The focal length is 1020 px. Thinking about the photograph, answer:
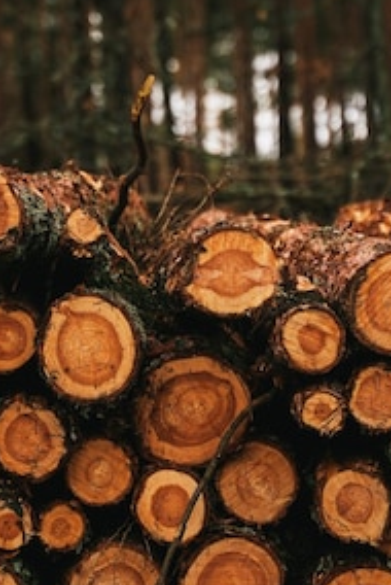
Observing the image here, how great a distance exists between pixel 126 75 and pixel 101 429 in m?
6.93

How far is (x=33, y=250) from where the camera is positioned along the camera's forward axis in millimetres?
3320

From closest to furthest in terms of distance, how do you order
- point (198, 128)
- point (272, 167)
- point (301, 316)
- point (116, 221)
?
point (301, 316), point (116, 221), point (272, 167), point (198, 128)

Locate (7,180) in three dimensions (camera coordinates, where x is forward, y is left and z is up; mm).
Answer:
(3222, 597, 357)

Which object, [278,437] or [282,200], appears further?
[282,200]

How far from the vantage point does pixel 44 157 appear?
11.9m

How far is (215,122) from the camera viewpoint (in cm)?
2980

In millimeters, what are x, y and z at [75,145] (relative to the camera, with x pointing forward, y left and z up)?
(9840, 1172, 1433)

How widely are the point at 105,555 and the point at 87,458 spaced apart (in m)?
0.32

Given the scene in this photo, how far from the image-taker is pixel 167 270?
3593 millimetres

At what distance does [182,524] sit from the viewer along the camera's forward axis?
3243 millimetres

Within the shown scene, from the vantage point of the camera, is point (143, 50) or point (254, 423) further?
point (143, 50)

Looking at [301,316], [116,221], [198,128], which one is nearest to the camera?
[301,316]

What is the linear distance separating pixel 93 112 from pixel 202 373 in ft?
21.2

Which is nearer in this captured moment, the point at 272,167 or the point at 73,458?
the point at 73,458

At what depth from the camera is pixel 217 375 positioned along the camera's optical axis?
346 centimetres

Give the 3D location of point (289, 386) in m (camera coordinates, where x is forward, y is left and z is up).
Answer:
(3.39, -0.31, -0.31)

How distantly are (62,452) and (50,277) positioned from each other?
1.98ft

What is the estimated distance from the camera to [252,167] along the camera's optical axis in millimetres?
9863

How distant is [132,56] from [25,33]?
9074mm

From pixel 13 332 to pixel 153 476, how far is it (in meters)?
0.65

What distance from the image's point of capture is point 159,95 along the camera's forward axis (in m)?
15.4

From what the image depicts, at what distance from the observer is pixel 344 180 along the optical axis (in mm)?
8705
